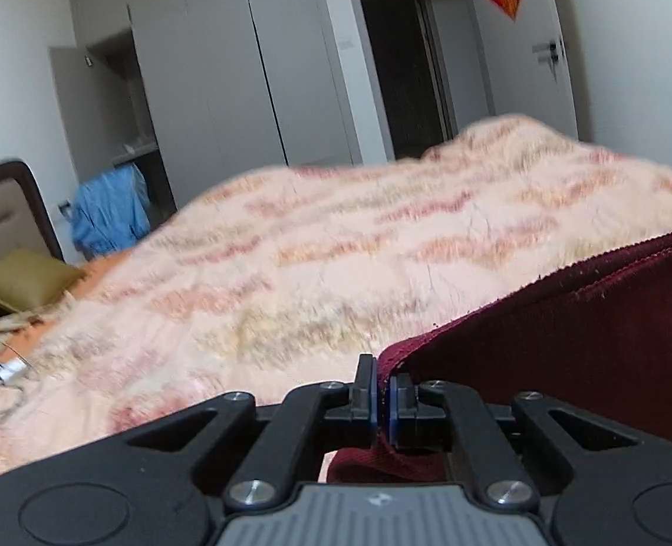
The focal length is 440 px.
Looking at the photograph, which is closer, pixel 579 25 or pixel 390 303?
pixel 390 303

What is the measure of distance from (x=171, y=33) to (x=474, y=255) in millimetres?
2714

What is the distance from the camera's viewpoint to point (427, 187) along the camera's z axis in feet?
3.867

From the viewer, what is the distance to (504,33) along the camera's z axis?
89.75 inches

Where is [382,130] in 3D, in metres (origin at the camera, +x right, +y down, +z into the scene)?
(0.295, -0.938, 2.772)

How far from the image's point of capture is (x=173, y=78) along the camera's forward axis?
2.572 meters

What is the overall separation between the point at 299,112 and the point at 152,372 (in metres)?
2.407

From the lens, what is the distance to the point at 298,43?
99.77 inches

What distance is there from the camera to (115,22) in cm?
241.2

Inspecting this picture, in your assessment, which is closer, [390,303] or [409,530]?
[409,530]

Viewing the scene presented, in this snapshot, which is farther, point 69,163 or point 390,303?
point 69,163

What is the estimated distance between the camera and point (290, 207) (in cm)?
135.0

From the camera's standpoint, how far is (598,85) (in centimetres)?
207.2

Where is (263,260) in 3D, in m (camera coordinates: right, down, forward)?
(-0.158, -0.026, 0.947)

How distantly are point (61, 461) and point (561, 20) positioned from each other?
3017 mm

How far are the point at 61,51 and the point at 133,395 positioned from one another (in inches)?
111.75

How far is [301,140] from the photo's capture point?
9.034 ft

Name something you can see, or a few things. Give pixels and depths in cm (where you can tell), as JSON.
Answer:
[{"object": "maroon garment", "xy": [642, 339]}, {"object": "bed", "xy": [378, 253], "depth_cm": 82.4}]
